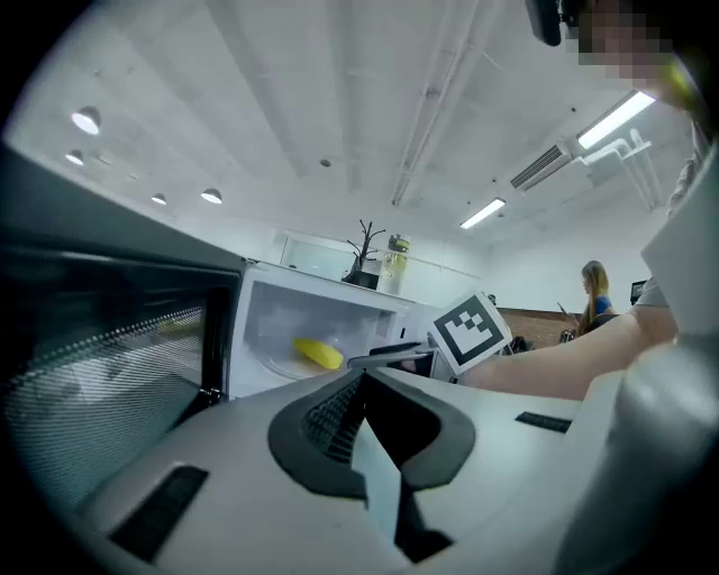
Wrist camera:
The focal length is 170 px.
[request] Depth reading at the microwave at (270,323) in m?
[reply] 0.48
[request] So how far away from us is pixel (415,275) in this picture in m?
[reply] 4.07
[request] Let me know the depth of pixel (303,195). I need it in m.
[reply] 4.07
